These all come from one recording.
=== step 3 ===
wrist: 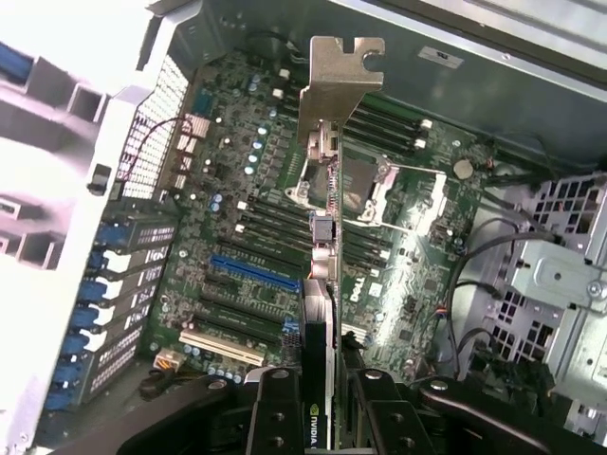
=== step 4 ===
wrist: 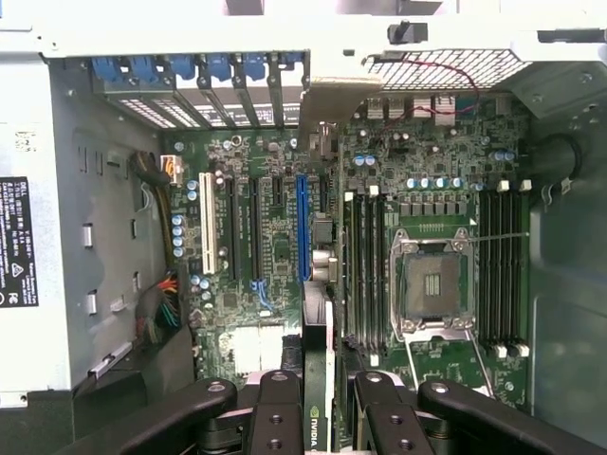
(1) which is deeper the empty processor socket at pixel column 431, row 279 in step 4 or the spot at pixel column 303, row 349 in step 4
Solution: I'd go with the empty processor socket at pixel column 431, row 279 in step 4.
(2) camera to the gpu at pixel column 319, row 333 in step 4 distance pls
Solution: It's about 126 millimetres away.
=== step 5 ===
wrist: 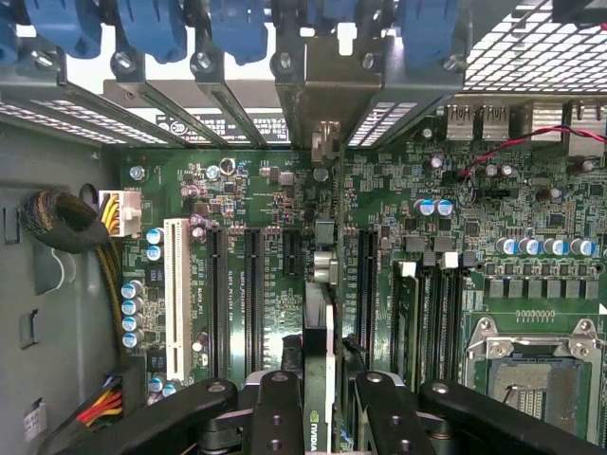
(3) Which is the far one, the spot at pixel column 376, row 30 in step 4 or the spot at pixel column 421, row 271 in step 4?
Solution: It would be the spot at pixel column 421, row 271 in step 4.
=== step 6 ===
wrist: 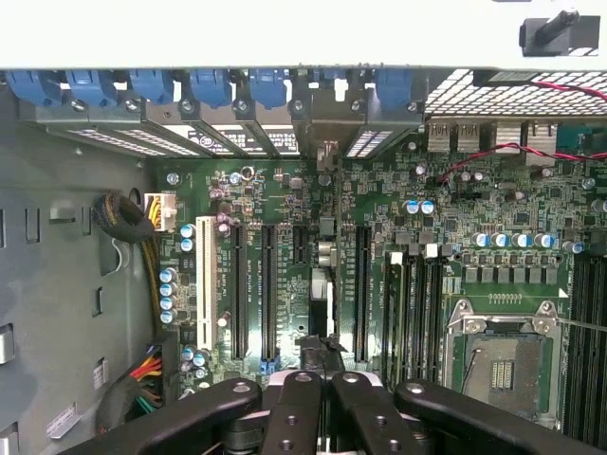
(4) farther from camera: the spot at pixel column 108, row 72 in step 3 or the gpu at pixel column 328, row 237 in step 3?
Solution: It would be the spot at pixel column 108, row 72 in step 3.
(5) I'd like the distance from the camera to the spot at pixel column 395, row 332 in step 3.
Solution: Estimated at 387 millimetres.
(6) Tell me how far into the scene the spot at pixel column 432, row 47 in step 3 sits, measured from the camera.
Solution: I'd estimate 256 millimetres.
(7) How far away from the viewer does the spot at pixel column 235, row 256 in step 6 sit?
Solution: 244 millimetres.
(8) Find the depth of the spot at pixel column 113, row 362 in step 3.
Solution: It's 319 millimetres away.
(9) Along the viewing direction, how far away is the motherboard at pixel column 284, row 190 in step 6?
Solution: About 246 millimetres from the camera.
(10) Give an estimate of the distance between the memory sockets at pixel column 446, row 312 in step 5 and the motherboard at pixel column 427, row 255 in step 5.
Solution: About 40 millimetres, straight-line.
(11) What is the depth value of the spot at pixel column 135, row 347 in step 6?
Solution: 233 millimetres or so.
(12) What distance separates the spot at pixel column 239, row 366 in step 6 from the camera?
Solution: I'd estimate 254 millimetres.
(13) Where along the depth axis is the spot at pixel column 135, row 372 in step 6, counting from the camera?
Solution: Estimated at 211 millimetres.
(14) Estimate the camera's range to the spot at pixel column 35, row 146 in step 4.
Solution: Its depth is about 180 millimetres.
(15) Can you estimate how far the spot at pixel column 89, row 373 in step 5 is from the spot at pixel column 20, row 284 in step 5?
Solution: It's about 68 millimetres.
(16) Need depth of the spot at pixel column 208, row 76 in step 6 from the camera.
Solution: Approximately 120 millimetres.
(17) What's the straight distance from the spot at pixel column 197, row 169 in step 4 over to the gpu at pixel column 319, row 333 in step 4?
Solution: roughly 240 millimetres
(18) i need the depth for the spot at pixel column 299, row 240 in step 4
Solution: That's 330 millimetres.
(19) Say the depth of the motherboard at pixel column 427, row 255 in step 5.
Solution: 187 millimetres.
